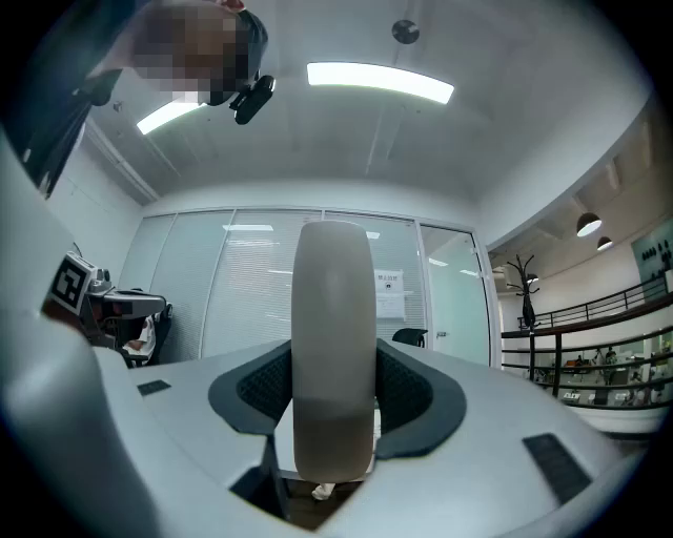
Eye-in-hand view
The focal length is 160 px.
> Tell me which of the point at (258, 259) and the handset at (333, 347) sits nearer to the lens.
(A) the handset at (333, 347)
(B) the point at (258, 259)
A
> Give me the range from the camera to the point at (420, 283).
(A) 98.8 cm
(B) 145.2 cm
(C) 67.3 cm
B
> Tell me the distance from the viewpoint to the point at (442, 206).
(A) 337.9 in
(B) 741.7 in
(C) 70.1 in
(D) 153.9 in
C
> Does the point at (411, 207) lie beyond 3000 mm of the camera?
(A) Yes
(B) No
B
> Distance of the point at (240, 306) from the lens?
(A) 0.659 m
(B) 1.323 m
B
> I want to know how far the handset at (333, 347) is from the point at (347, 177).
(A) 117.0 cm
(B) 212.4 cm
B
